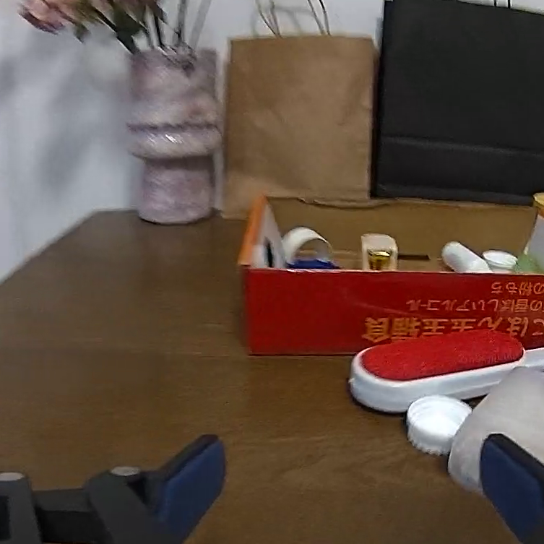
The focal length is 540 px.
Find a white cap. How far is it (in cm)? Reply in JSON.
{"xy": [435, 417], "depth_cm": 31.9}
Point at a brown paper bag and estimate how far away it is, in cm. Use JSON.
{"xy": [294, 118], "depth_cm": 71.4}
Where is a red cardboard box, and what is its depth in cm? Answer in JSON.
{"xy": [427, 313], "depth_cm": 40.4}
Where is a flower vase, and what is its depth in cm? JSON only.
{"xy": [171, 146], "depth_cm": 66.3}
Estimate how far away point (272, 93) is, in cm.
70.8
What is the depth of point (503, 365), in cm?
36.8
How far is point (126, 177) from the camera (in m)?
0.798
